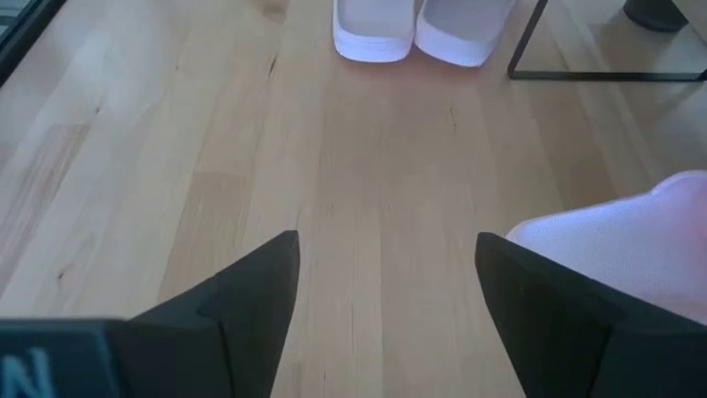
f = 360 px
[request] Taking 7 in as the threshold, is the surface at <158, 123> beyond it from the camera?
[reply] yes
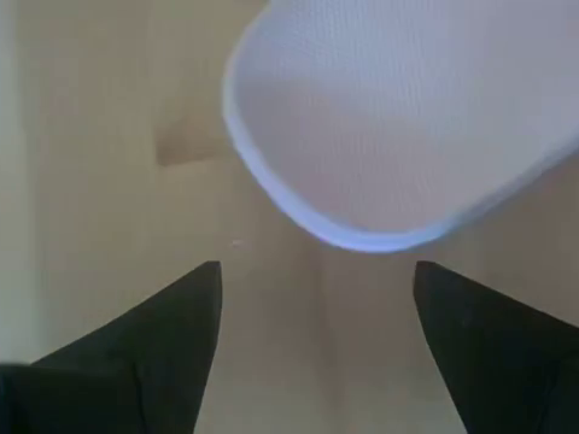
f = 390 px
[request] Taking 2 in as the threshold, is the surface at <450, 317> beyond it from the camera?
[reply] yes
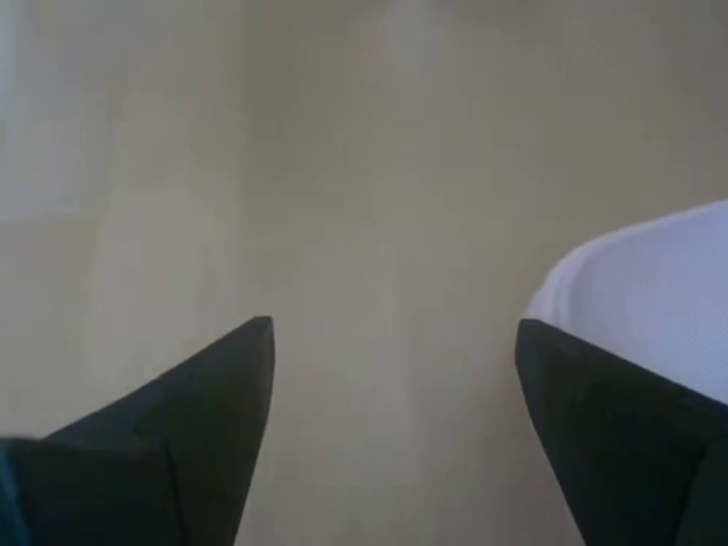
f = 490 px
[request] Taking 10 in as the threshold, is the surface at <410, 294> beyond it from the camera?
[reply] no
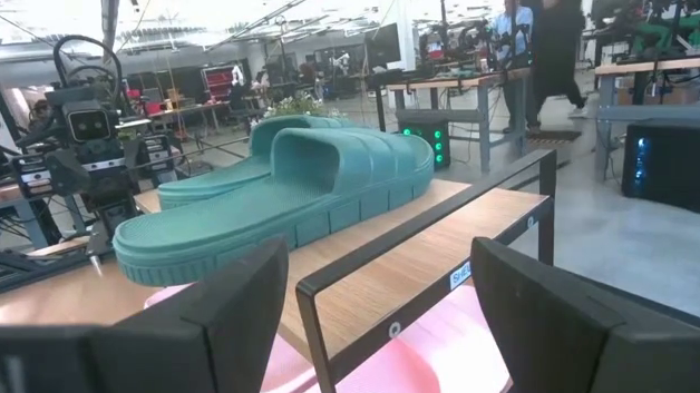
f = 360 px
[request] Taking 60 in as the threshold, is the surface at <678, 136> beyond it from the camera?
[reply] yes
